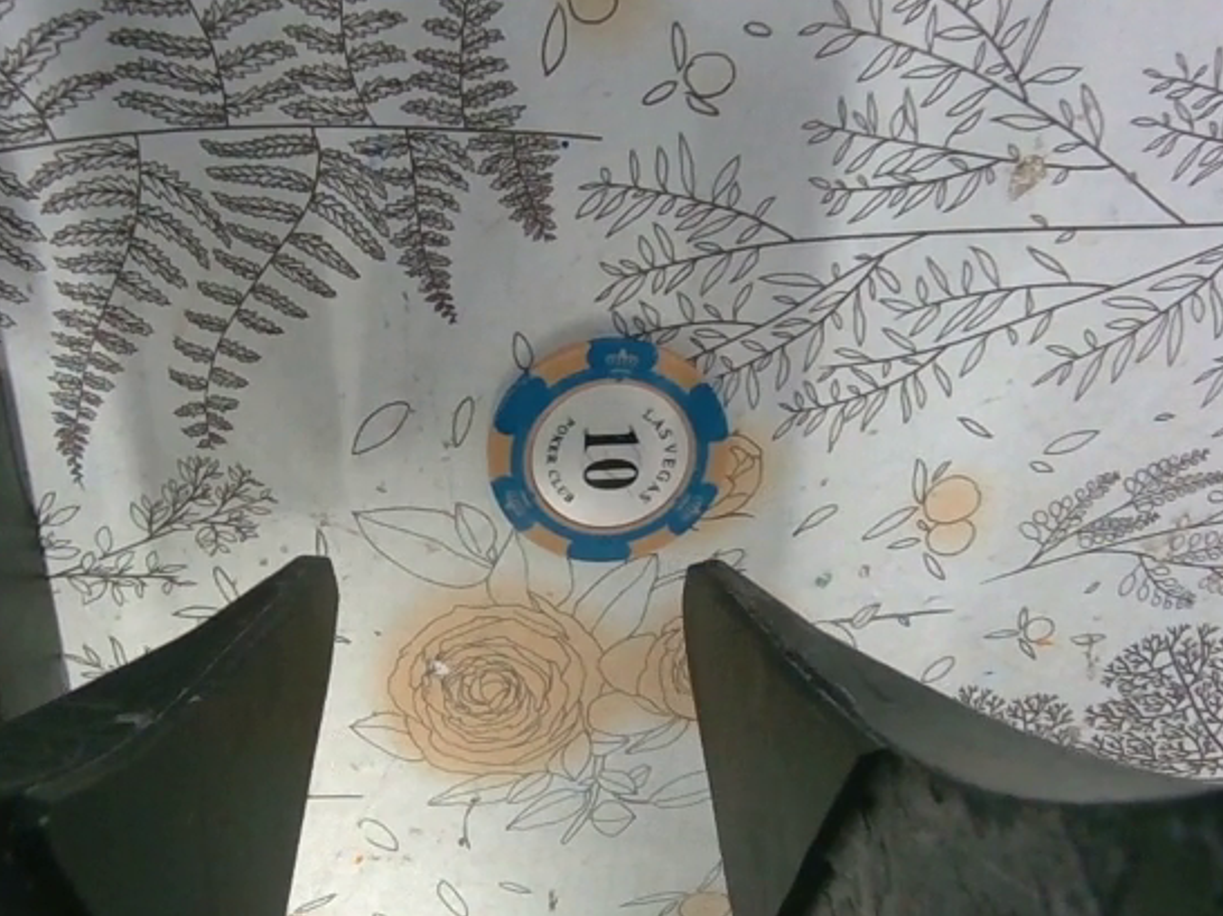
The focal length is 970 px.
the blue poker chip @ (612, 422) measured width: 4 cm
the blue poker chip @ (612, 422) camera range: 16 cm
